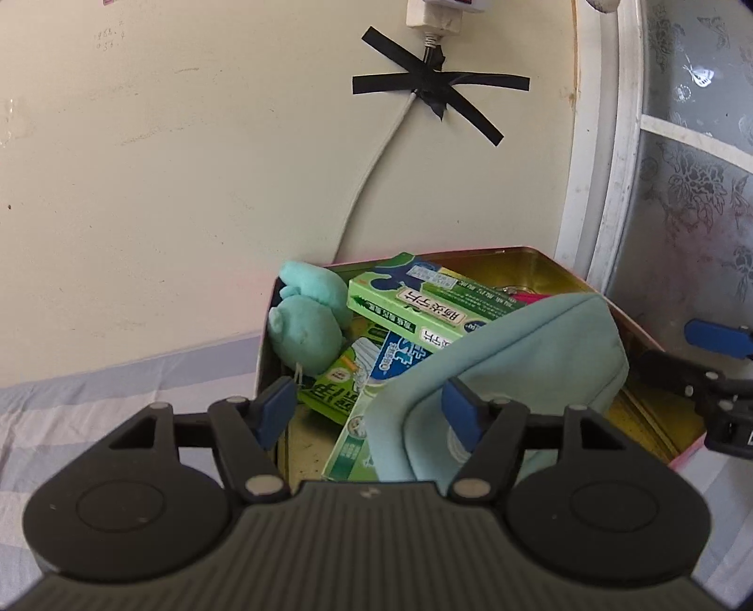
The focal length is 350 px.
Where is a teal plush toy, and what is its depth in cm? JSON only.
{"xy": [304, 327], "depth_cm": 28.7}
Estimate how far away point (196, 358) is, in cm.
34.9
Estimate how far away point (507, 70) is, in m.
0.333
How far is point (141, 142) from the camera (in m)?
0.247
